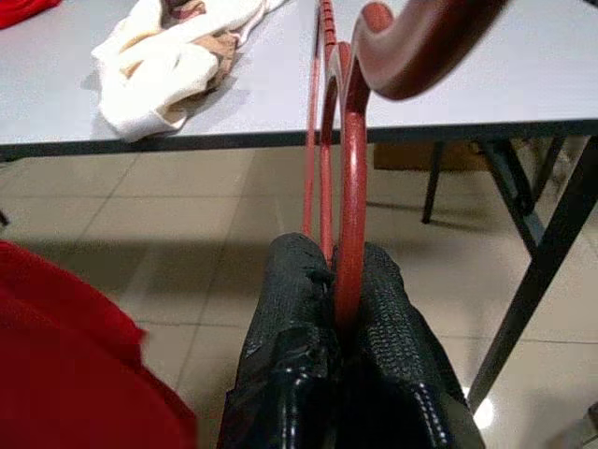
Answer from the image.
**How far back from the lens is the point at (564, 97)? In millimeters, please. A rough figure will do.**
approx. 307 millimetres

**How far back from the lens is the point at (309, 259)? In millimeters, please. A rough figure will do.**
approx. 78 millimetres

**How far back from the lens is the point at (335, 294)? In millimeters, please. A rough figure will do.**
approx. 67 millimetres

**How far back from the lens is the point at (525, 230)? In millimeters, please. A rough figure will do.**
approx. 525 millimetres

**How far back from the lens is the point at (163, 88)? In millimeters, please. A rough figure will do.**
approx. 318 millimetres

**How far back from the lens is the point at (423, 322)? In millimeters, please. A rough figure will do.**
approx. 67 millimetres

